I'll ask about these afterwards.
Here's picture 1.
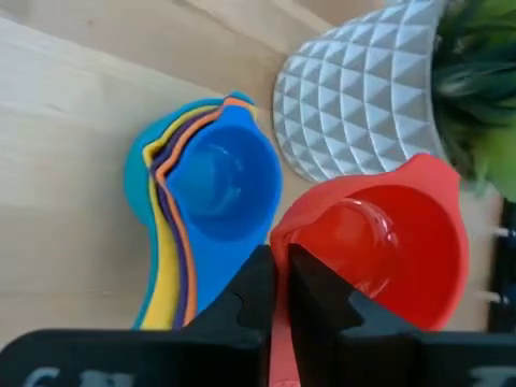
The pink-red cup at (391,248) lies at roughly 14 centimetres from the camera.
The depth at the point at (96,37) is 20 centimetres.
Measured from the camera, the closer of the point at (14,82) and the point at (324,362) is the point at (324,362).
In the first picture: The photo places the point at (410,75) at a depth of 19 centimetres.
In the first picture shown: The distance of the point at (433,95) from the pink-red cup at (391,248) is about 10 centimetres.
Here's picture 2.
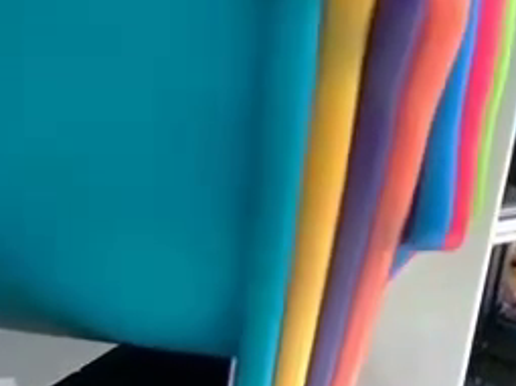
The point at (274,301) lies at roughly 8 centimetres from the camera.
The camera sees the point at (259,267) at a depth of 7 centimetres.
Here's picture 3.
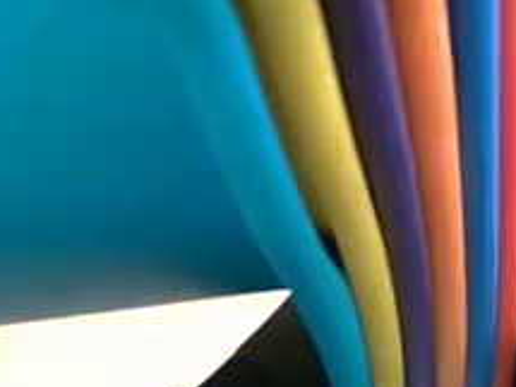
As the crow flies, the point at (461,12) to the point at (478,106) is 1 centimetre.
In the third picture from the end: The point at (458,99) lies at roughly 18 centimetres from the camera.
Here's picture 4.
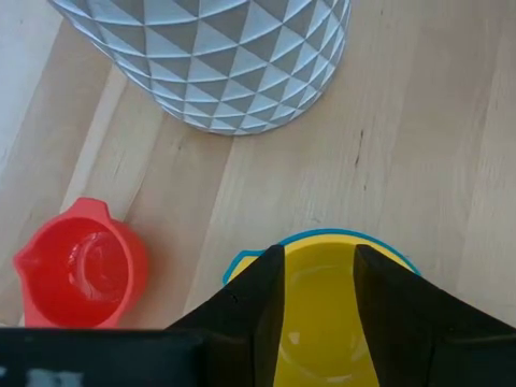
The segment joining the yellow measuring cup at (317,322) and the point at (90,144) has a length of 18 centimetres.
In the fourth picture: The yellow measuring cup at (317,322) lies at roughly 17 centimetres from the camera.
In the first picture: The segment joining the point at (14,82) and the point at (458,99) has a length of 23 centimetres.
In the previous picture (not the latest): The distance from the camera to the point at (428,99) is 7 centimetres.
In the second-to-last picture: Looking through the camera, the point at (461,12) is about 6 centimetres away.
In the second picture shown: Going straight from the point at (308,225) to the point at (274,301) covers 1 centimetre.
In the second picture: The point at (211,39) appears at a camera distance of 7 centimetres.
